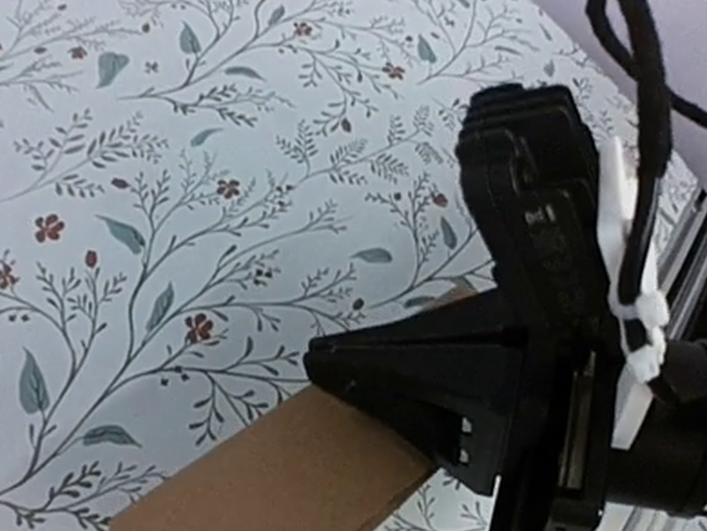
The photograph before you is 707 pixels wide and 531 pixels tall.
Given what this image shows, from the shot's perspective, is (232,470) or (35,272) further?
(35,272)

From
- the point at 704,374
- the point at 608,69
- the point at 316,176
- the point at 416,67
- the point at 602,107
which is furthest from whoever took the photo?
the point at 608,69

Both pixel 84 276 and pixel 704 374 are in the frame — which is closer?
pixel 704 374

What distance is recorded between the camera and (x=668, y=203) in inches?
21.23

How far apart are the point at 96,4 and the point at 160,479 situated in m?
0.314

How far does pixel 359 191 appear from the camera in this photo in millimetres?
388

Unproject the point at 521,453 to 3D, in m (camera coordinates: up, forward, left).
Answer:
(-0.055, 0.171, -0.049)

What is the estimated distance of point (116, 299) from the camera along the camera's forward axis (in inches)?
11.60

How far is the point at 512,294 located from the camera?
13.7 centimetres

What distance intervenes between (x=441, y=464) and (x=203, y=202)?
20.6cm

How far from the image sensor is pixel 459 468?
20.1 centimetres

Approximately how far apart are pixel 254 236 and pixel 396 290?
0.292 feet

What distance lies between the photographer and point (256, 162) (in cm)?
36.7

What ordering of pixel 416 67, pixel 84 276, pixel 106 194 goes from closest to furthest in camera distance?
1. pixel 84 276
2. pixel 106 194
3. pixel 416 67

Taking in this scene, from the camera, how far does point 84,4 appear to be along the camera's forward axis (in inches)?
14.66

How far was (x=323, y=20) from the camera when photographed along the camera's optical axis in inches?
17.89

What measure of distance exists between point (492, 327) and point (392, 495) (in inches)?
2.59

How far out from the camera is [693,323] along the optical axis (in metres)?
0.463

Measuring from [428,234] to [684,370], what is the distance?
9.43 inches

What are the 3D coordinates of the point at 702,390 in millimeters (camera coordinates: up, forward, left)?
(-36, 161, -104)

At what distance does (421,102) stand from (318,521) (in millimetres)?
342

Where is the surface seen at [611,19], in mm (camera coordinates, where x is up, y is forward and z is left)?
(272, 599, -279)

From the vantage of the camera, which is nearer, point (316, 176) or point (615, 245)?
point (615, 245)
